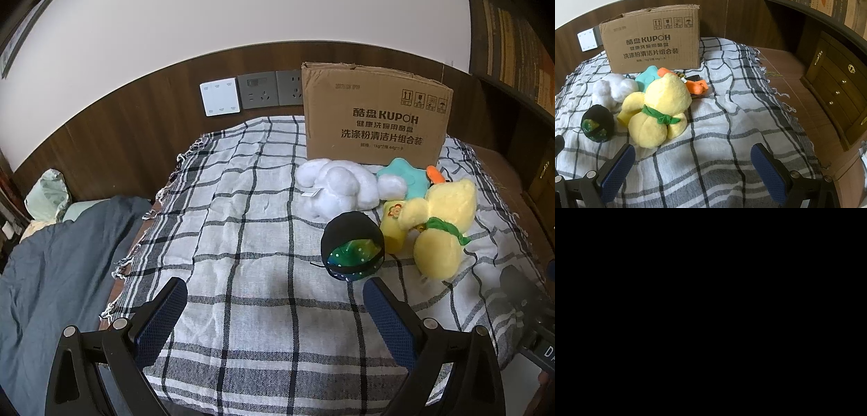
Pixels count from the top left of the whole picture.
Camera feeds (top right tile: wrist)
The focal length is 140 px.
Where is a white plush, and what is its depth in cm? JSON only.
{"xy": [613, 89], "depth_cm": 23.0}
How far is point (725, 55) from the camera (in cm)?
38.5
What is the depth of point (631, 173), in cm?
16.8
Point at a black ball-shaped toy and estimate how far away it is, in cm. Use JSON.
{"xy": [599, 123], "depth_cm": 17.9}
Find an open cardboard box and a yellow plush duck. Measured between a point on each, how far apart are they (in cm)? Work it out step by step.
Open cardboard box: at (654, 44), depth ≈ 28.2 cm
Yellow plush duck: at (659, 112), depth ≈ 19.2 cm
Gap in the image plane ≈ 14.9 cm
Depth gap = 28.2 − 19.2 = 9.0 cm
Distance = √(gap in the image plane² + depth gap²) = √(14.9² + 9.0²) = 17.4 cm
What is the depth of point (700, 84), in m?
0.234
